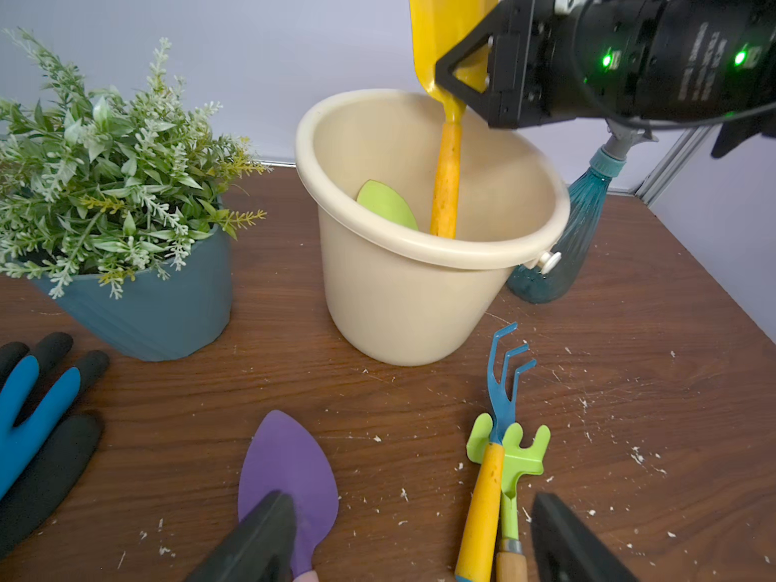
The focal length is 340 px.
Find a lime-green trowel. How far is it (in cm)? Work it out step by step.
Position in the image: (384, 201)
Edge pixels: (360, 188), (414, 217)
Apparent size = sqrt((414 - 360)^2 + (217 - 188)^2) = 61 px
Physical size ≈ 6.6 cm
Distance from the camera = focal length * physical size / apparent size = 340 * 6.6 / 61 = 36.8 cm
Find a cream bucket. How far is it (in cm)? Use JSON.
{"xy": [396, 302], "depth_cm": 26.5}
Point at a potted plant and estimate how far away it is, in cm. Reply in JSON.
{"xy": [82, 161], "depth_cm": 18.2}
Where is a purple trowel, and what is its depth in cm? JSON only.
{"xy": [285, 464], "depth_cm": 27.2}
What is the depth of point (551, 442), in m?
0.344
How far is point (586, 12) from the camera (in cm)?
19.2
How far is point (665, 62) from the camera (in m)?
0.173
